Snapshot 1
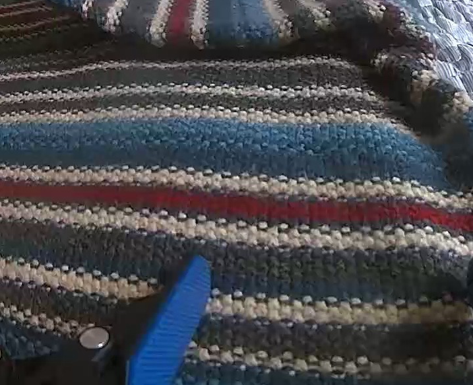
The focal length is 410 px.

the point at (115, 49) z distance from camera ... 23.1 centimetres
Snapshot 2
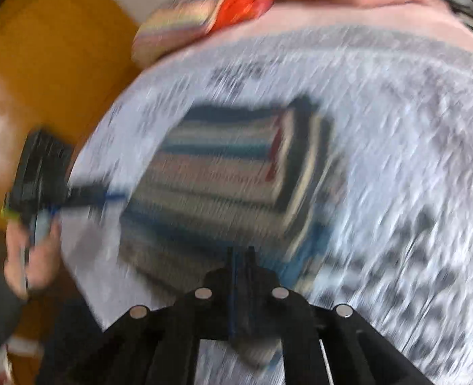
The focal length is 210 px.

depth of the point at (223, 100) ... 38.1 centimetres
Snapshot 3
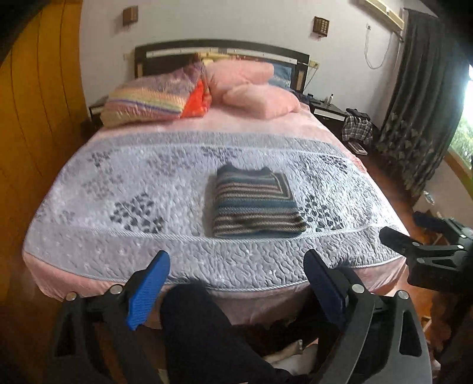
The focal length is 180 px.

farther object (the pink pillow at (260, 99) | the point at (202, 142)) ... the pink pillow at (260, 99)
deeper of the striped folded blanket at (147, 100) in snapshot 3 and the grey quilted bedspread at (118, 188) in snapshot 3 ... the striped folded blanket
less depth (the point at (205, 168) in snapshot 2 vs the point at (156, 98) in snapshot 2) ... the point at (205, 168) in snapshot 2
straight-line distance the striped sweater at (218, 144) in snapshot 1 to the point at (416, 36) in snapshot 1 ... 11.7 centimetres
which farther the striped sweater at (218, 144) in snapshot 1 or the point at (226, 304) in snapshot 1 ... the striped sweater at (218, 144) in snapshot 1
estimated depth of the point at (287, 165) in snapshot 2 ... 18.1 centimetres
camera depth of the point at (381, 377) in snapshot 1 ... 11.0 centimetres
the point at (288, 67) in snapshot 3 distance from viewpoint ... 158.6 centimetres
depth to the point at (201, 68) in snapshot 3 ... 101.6 centimetres
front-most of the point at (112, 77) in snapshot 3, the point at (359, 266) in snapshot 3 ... the point at (359, 266) in snapshot 3
